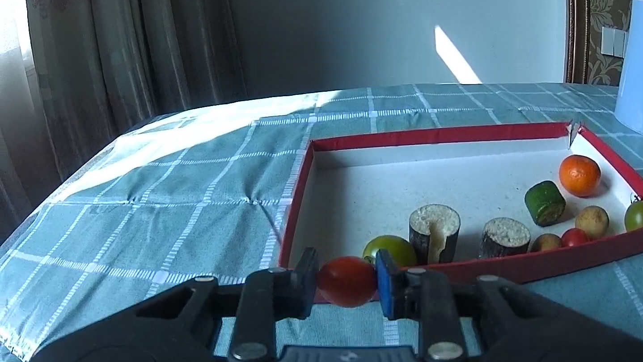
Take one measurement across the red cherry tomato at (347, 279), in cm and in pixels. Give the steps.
Actual span ~ 2.2 cm
Edge pixels: (347, 256), (347, 307)
Apparent span = 307 - 256 = 51 px
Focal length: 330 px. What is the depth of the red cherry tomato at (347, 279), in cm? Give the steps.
Depth = focal length * actual span / apparent span = 330 * 2.2 / 51 = 14.2 cm
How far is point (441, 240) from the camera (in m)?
0.201
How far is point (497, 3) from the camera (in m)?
0.874
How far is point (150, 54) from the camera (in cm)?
82.9
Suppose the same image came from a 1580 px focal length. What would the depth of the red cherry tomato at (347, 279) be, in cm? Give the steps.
Depth = focal length * actual span / apparent span = 1580 * 2.2 / 51 = 68.2 cm
